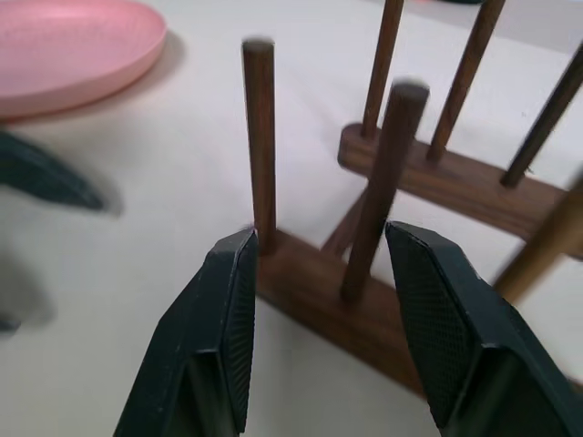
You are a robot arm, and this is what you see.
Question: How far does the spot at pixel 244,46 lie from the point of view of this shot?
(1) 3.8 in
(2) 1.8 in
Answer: (1)

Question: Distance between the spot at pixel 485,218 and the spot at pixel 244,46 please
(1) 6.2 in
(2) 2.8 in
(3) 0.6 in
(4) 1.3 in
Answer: (1)

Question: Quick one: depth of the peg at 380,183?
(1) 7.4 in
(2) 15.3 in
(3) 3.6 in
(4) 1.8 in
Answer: (3)

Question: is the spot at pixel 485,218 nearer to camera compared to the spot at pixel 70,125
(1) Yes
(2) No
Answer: (1)

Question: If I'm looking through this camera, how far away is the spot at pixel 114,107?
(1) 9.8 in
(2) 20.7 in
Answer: (1)

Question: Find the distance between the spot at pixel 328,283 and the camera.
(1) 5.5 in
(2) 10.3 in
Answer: (1)

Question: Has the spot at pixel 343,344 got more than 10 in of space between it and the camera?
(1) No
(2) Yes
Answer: (1)

